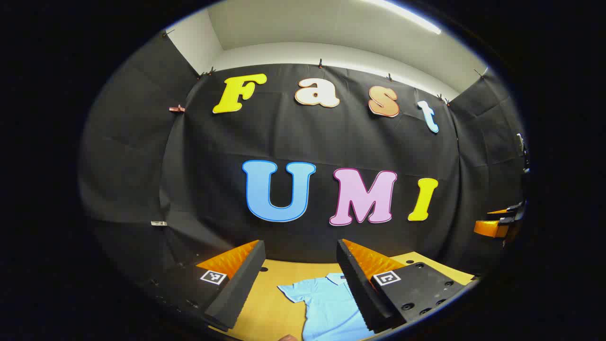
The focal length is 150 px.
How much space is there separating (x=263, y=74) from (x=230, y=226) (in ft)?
3.27

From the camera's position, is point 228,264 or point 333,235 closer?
point 228,264

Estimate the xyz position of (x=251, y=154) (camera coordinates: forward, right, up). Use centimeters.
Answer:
(67.7, -23.8, 10.3)

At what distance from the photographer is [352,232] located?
0.69m

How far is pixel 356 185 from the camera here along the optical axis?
2.218 feet

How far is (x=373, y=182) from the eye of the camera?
26.64 inches

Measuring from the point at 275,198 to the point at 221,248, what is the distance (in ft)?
1.58

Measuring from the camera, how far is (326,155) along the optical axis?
679 millimetres

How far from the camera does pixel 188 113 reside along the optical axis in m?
0.69

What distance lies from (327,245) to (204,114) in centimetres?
107.1

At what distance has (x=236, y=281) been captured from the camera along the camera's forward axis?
0.07 metres

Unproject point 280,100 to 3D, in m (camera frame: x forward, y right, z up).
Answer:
(0.690, -0.110, 0.431)

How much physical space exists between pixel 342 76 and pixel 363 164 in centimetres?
61.4

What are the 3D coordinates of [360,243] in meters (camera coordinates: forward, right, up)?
(0.691, 0.315, -0.425)

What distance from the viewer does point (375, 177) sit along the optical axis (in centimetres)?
67.7

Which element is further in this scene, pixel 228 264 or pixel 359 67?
pixel 359 67

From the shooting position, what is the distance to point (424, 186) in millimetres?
677

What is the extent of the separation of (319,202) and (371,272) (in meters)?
0.61

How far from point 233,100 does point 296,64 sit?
46.5 cm

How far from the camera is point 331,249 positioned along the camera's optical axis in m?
0.69
